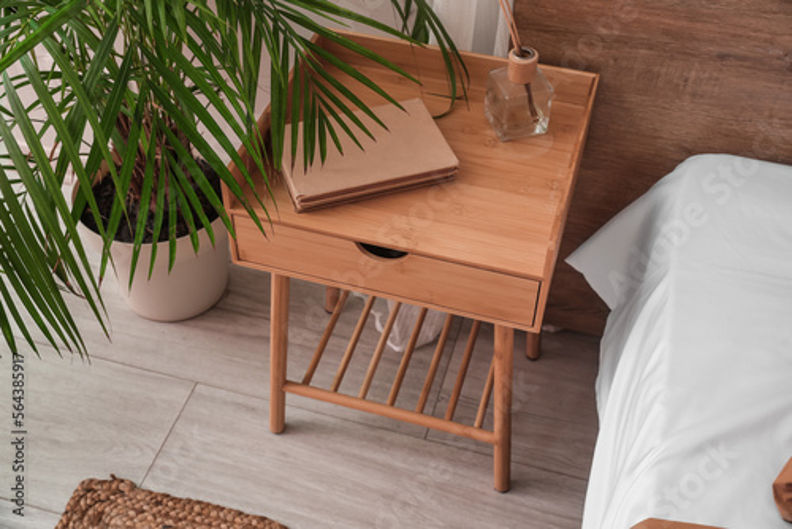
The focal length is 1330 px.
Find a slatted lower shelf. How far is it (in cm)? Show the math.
Position in the image: (399, 374)
Opposite edges: (314, 352), (488, 401)
Apparent size = sqrt((488 - 314)^2 + (401 - 352)^2) = 181 px
Physical size ≈ 24.1 cm
Depth = focal length * physical size / apparent size = 1330 * 24.1 / 181 = 177.1 cm
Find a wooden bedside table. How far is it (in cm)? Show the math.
Position in the image: (437, 233)
Opposite edges: (273, 430), (580, 72)
Apparent size = sqrt((580 - 273)^2 + (430 - 72)^2) = 472 px
Physical size ≈ 55.5 cm
Depth = focal length * physical size / apparent size = 1330 * 55.5 / 472 = 156.4 cm
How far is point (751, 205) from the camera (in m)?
1.558
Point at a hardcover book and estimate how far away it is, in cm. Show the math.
Position in the image: (373, 162)
Opposite edges: (285, 184), (444, 138)
Apparent size = sqrt((444 - 285)^2 + (184 - 138)^2) = 166 px
Physical size ≈ 19.5 cm
Depth = focal length * physical size / apparent size = 1330 * 19.5 / 166 = 156.2 cm
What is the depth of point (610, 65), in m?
1.659
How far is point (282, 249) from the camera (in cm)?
158.0
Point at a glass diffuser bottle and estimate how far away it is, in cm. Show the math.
Position in the image: (518, 97)
Opposite edges: (515, 138), (523, 48)
Apparent size = sqrt((523 - 515)^2 + (138 - 48)^2) = 90 px
Physical size ≈ 11.0 cm
Depth = focal length * physical size / apparent size = 1330 * 11.0 / 90 = 162.6 cm
